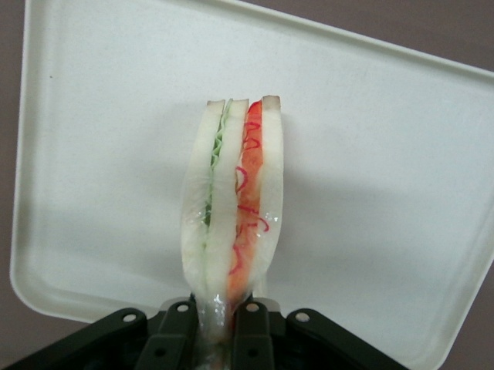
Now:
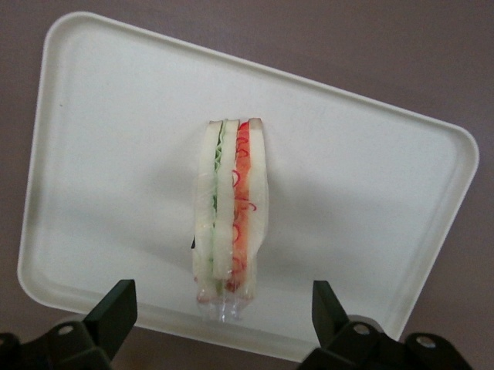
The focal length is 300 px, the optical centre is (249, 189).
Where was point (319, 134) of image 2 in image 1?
[360, 101]
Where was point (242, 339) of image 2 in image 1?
hidden
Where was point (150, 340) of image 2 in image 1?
hidden
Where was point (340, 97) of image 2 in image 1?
[386, 54]
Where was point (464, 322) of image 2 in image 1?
out of view
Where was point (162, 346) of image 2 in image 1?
hidden
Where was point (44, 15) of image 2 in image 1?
out of view
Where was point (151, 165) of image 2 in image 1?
[161, 145]
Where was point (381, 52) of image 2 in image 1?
out of view
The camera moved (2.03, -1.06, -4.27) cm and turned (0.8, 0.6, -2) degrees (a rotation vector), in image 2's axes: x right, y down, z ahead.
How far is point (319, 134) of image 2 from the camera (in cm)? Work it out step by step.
In image 1: (360, 101)
Lens distortion: small
With the camera's turn undone = (360, 101) rotated by (-0.8, -0.6, 2) degrees = (359, 110)
Shift in x = 359 − 319 = 40 px
Pixels from centre = 359 − 249 = 110 px
Depth = (focal length × move right − pixels from centre × move ahead) / shift = (300 × 2.03 − 110 × (-4.27)) / 40 = (609 − (-469.7)) / 40 = 1078.7 / 40 = 27.0 cm
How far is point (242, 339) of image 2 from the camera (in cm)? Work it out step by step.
In image 1: hidden, so can't triangulate
Estimated depth ≈ 31.1 cm
